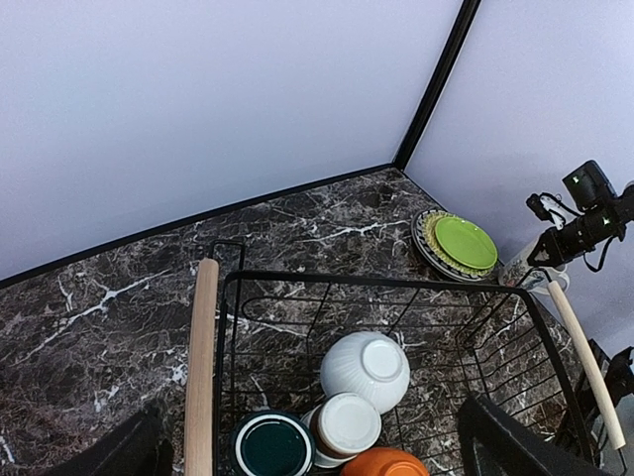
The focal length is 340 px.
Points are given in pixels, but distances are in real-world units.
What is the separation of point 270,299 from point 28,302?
384 mm

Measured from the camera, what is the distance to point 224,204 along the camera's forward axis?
2.125ft

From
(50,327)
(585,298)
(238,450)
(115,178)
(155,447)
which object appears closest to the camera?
(155,447)

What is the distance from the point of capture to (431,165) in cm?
88.8

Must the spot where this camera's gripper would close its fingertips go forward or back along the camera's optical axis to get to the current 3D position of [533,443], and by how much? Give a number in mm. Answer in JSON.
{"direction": "back", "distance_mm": 35}

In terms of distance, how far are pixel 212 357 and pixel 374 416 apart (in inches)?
7.27

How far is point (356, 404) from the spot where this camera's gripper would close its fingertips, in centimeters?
25.3

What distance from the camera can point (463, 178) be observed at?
0.821 meters

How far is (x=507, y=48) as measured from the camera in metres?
0.604

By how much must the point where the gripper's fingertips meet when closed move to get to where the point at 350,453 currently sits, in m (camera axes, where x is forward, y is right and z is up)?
(0.188, 0.037, -0.151)

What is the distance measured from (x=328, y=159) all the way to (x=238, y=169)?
23.3 cm

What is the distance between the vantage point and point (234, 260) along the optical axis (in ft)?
1.786

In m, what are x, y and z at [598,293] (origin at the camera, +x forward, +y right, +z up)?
(0.586, 0.680, -0.125)

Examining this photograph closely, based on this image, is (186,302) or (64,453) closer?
(64,453)

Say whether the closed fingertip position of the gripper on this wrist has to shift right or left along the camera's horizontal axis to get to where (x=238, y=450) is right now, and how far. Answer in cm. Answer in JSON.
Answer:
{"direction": "left", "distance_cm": 6.4}

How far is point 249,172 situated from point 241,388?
1.287ft

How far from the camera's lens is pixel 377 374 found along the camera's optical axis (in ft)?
1.203

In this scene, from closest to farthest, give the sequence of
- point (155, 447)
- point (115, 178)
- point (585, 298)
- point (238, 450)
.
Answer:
point (155, 447) < point (238, 450) < point (115, 178) < point (585, 298)

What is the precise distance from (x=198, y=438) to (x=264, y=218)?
476 mm

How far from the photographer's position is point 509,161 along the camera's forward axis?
0.701 m

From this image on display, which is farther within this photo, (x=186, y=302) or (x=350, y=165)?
(x=350, y=165)

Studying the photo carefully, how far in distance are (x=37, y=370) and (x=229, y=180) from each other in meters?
0.453

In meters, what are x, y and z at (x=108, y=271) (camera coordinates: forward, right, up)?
(0.464, -0.310, -0.049)

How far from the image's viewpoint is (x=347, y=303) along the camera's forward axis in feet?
1.766

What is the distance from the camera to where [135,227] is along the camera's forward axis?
1.768 ft

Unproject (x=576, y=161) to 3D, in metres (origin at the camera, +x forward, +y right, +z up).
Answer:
(0.568, 0.583, 0.170)

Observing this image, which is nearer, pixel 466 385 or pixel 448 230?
pixel 466 385
